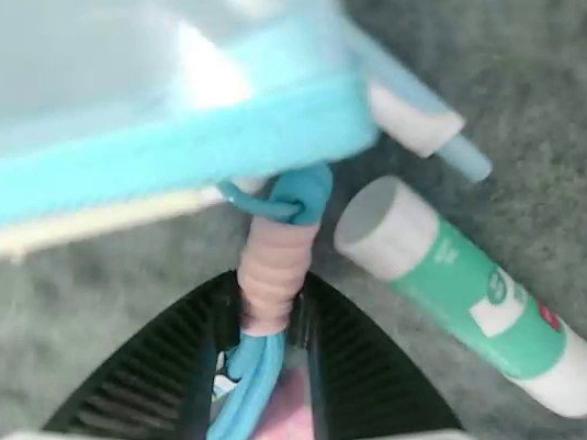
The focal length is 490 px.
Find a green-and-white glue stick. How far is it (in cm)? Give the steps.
Pixel: (474, 292)
Edge pixels: (453, 335), (503, 269)
Apparent span = √((503 − 453)² + (335 − 269)²) = 83 px
True span ≈ 1.9 cm
Distance = focal length × true span / apparent span = 490 × 1.9 / 83 = 11.2 cm
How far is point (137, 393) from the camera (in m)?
0.09
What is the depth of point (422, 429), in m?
0.08
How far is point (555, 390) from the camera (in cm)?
12.1
